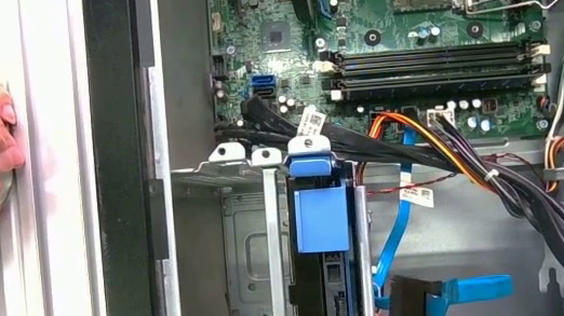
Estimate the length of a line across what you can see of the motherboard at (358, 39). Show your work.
Physical size ≈ 24.3 cm
Endpoints: (211, 39), (542, 39)
Size in pixels = 542 - 211 = 331 px
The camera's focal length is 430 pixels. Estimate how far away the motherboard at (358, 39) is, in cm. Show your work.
Distance from the camera = focal length * physical size / size in pixels = 430 * 24.3 / 331 = 31.6 cm
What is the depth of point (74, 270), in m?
0.345
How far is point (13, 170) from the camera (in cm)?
34.5
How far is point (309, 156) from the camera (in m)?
0.177
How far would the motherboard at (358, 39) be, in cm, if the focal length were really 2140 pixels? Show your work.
Distance from the camera = focal length * physical size / size in pixels = 2140 * 24.3 / 331 = 157.1 cm
